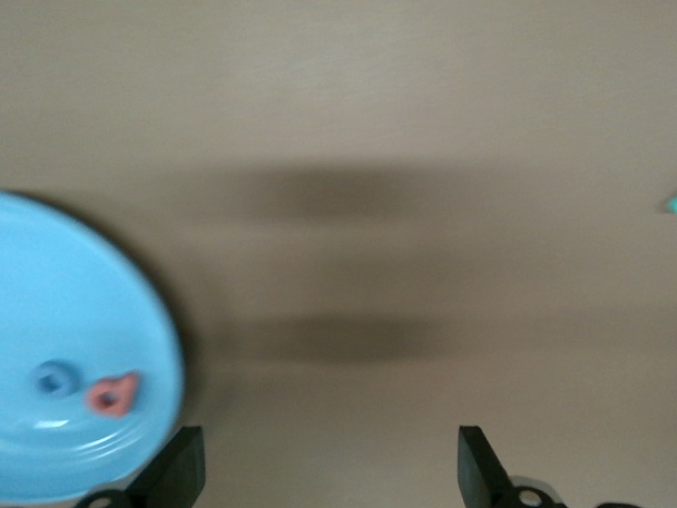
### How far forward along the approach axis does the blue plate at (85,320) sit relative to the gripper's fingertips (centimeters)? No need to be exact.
About 9 centimeters, forward only.

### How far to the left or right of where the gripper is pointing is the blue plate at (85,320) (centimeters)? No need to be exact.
It's 15 centimeters left.

